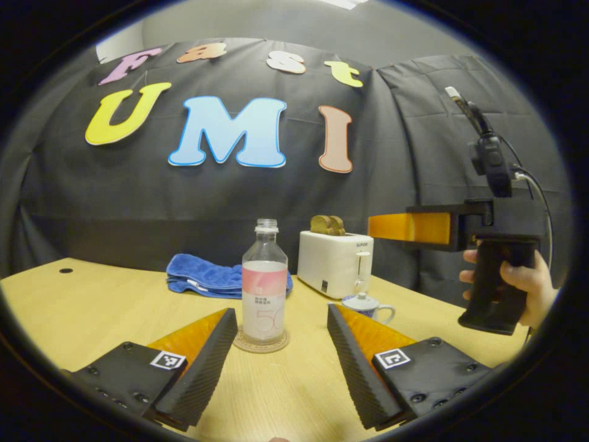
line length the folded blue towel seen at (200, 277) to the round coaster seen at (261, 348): 32.2cm
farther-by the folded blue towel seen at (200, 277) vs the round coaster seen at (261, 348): 24.0cm
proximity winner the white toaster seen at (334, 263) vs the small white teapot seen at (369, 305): The small white teapot
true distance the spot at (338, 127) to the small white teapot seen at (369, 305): 70.4cm
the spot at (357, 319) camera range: 11.3cm
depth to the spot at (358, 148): 70.3cm
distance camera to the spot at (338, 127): 68.1cm
